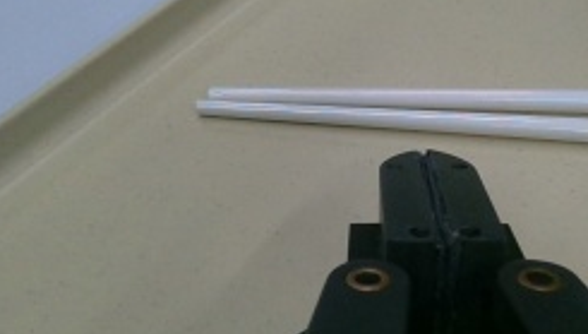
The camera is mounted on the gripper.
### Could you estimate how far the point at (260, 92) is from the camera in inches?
6 inches

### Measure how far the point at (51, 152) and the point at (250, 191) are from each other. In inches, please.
2 inches

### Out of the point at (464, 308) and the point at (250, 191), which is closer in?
The point at (464, 308)

